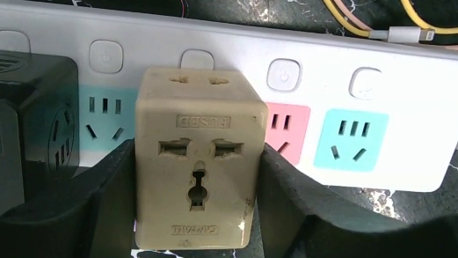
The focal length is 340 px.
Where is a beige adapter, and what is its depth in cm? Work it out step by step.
Pixel: (200, 120)
Edges: (136, 159), (259, 159)
Apparent size = 259 - 136 = 123 px
Actual size ≈ 4.4 cm
Depth = focal length * actual size / apparent size = 340 * 4.4 / 123 = 12.2 cm
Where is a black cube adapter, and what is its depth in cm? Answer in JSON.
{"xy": [2, 109], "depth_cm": 10.1}
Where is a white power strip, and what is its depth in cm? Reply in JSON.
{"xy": [371, 114], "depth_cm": 17.3}
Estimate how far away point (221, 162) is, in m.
0.12
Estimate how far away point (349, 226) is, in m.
0.06
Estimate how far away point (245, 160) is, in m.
0.12
